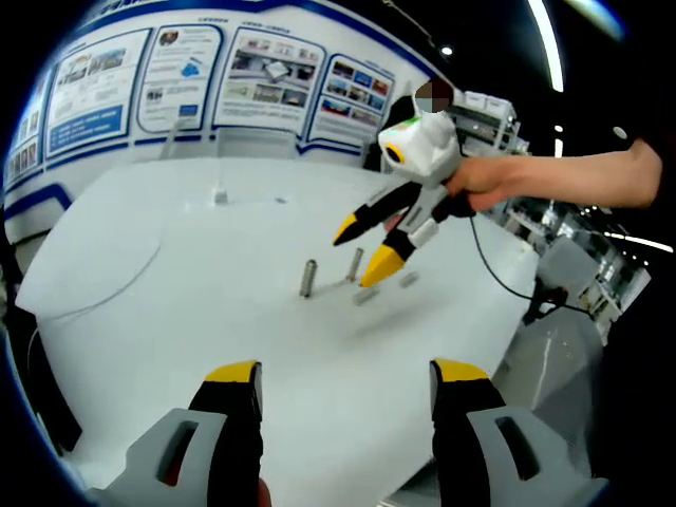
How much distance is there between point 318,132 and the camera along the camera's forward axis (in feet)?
7.09

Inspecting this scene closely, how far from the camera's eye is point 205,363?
17.8 cm

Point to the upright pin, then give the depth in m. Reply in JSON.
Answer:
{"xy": [307, 277], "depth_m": 0.284}

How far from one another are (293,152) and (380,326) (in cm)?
106.6

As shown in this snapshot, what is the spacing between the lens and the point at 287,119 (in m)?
1.90

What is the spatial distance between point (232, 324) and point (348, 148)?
2.67 metres

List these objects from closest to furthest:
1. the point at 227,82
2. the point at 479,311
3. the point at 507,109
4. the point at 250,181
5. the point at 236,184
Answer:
the point at 479,311, the point at 236,184, the point at 250,181, the point at 227,82, the point at 507,109

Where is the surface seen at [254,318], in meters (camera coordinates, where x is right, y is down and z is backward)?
(-0.106, 0.072, -0.248)

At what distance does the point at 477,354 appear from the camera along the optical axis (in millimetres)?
283

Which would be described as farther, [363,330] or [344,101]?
[344,101]

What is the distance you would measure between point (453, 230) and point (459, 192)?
64.9 cm

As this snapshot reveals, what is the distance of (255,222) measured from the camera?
437 millimetres

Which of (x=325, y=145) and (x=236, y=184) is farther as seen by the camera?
(x=325, y=145)

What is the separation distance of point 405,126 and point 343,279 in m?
0.25

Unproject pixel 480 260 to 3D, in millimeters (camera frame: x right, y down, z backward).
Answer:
(441, 5, -622)

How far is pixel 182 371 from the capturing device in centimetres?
16.0

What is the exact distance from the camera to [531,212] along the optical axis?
13.091 ft

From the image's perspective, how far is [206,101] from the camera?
1.33 meters
